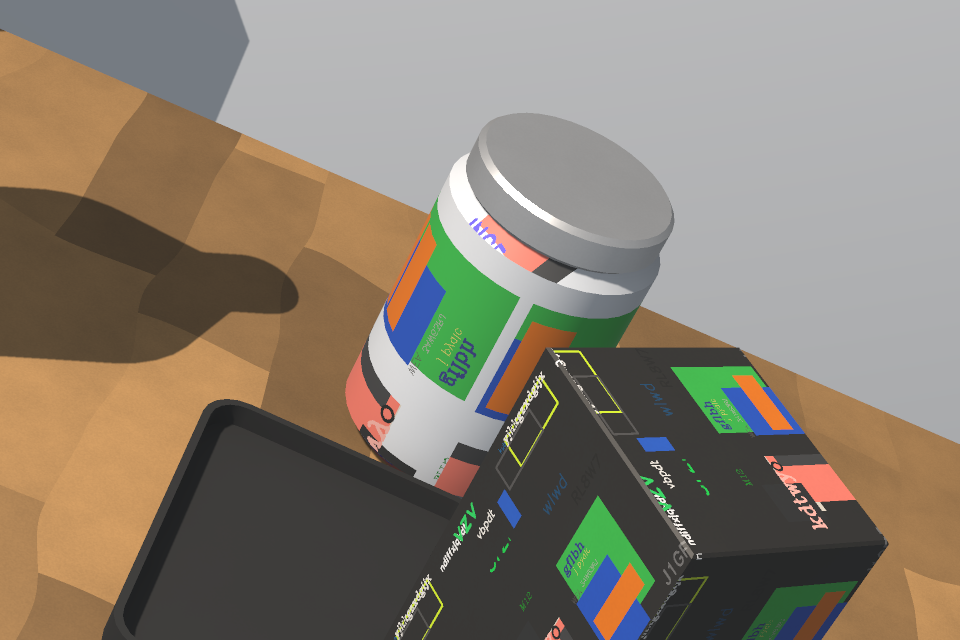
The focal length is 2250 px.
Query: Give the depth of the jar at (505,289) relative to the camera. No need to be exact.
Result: 77 centimeters, roughly.
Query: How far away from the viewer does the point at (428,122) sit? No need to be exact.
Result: Looks like 103 centimeters.
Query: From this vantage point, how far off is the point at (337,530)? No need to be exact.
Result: Roughly 78 centimeters.
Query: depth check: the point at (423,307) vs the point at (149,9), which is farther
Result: My answer is the point at (149,9).
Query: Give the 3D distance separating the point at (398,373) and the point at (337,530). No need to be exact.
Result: approx 6 centimeters
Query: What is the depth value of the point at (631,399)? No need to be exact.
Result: It's 56 centimeters away.
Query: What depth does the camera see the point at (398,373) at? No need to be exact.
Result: That's 80 centimeters.
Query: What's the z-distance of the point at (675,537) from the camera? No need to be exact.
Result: 53 centimeters or so.
